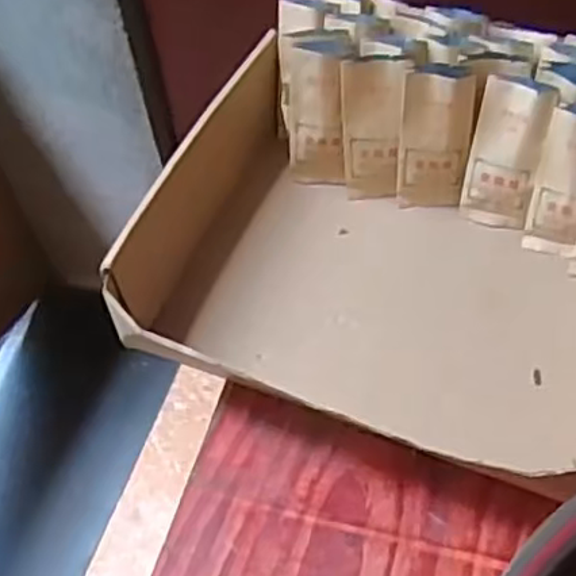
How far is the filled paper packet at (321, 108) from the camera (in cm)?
61.2
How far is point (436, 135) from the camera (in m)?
0.571
